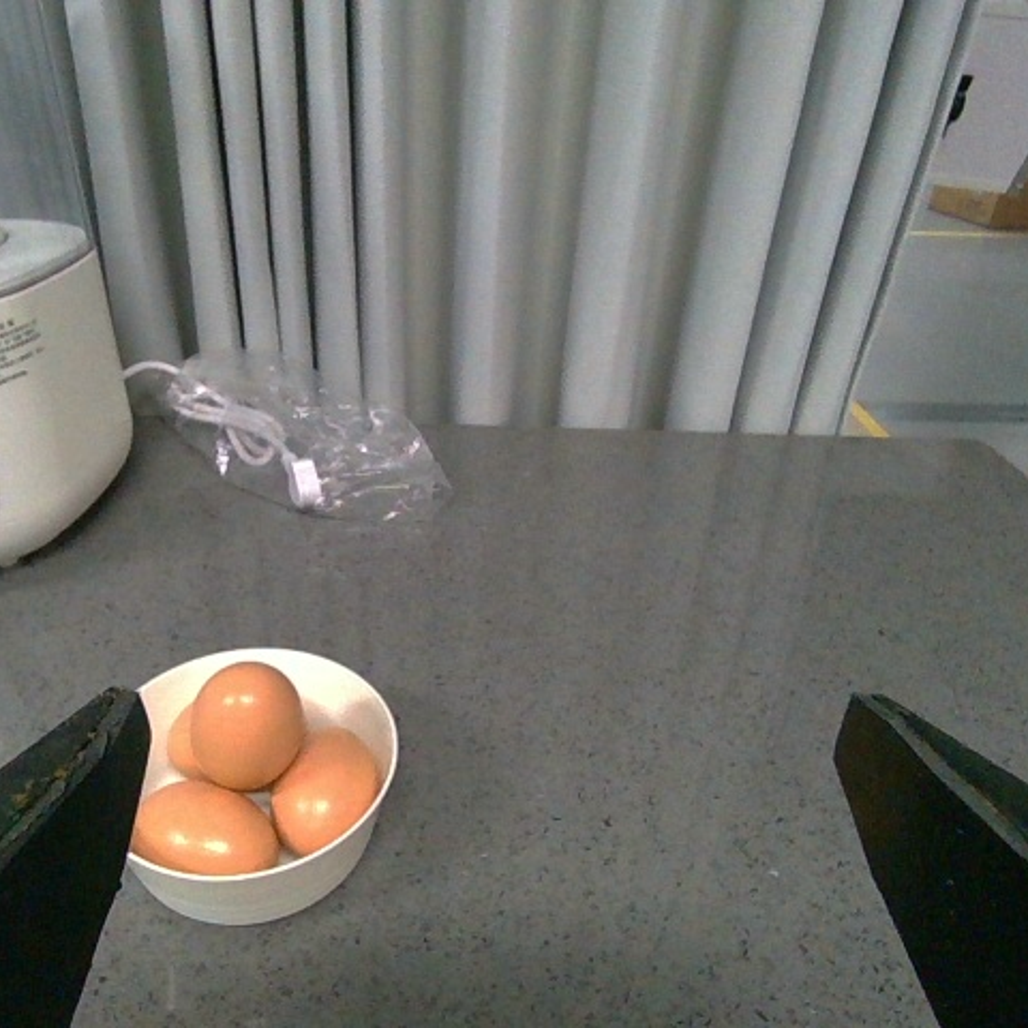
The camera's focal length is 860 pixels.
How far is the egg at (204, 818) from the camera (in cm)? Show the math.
Physical size ≈ 3.5 cm
Edges: (204, 782), (204, 874)
Size in pixels = 874 − 782 = 92 px
Depth = focal length × physical size / size in pixels = 860 × 3.5 / 92 = 32.7 cm
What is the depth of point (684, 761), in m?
0.391
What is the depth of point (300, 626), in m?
0.481
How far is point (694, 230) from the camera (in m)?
0.671
